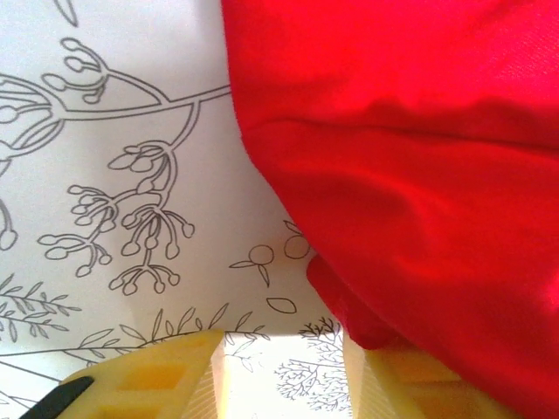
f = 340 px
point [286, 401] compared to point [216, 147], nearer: point [216, 147]
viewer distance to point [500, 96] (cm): 7.1
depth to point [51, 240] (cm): 7.4
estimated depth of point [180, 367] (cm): 7.2
